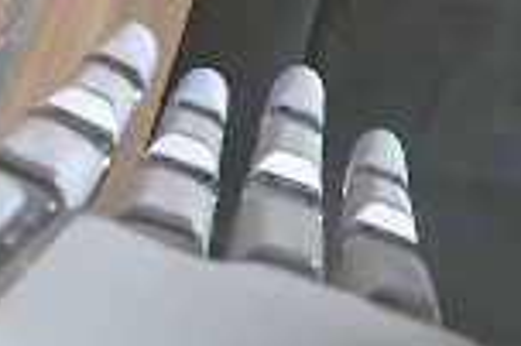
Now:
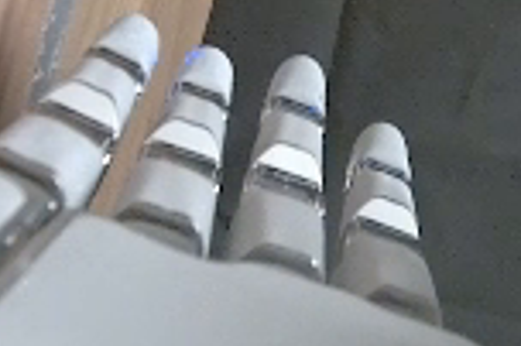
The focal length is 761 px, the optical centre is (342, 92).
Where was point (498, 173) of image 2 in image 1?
[460, 190]
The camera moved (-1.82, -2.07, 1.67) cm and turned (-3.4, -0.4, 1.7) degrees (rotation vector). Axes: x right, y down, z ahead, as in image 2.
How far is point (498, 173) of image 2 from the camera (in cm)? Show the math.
Same point in image 1: (460, 190)
Lens distortion: small, but non-square pixels can throw off triangulation
Estimated depth ≈ 50.0 cm
